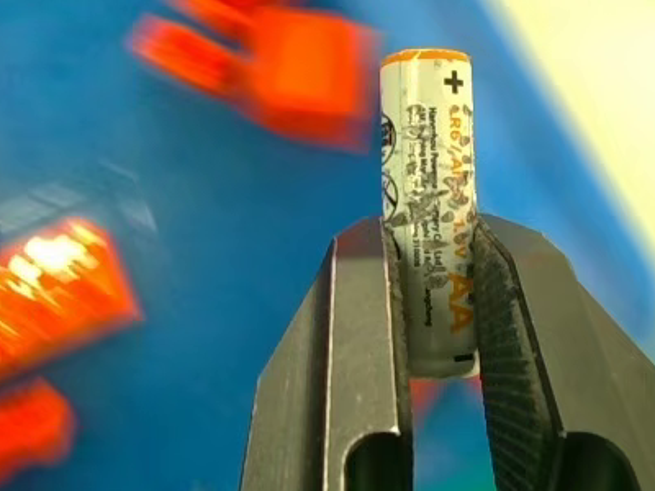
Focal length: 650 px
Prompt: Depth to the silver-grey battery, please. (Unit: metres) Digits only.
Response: 0.092

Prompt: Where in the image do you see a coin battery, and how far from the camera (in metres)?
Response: not in the image

